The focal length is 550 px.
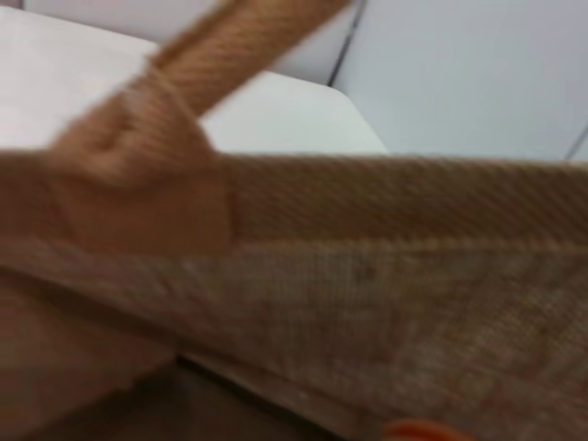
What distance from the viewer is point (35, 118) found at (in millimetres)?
424

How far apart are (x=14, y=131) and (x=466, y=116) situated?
37.9cm

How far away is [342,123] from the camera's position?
63.5cm

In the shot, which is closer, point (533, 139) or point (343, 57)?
point (533, 139)

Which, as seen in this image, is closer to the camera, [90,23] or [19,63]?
[19,63]

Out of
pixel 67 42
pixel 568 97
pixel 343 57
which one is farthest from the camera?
pixel 343 57

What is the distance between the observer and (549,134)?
436 mm

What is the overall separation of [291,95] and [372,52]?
0.371 feet

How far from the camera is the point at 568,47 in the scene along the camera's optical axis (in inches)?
16.80

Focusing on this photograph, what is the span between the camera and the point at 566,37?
0.429m

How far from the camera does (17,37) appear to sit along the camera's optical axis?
1.692ft

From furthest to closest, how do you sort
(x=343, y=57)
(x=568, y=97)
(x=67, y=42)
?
(x=343, y=57)
(x=67, y=42)
(x=568, y=97)

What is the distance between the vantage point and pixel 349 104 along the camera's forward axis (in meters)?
0.692

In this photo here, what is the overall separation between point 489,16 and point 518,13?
35mm

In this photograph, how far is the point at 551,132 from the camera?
1.426ft

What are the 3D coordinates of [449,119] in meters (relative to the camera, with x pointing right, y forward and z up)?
(0.144, 0.539, 0.098)

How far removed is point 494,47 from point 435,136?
0.099 meters

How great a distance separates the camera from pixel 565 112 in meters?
0.425

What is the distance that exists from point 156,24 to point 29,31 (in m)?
0.159

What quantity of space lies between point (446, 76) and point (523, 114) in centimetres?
10.9

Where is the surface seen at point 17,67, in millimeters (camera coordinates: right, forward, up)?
(-238, 474, 130)

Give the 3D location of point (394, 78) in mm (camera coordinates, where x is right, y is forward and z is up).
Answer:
(106, 625, 160)

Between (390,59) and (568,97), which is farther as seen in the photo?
(390,59)
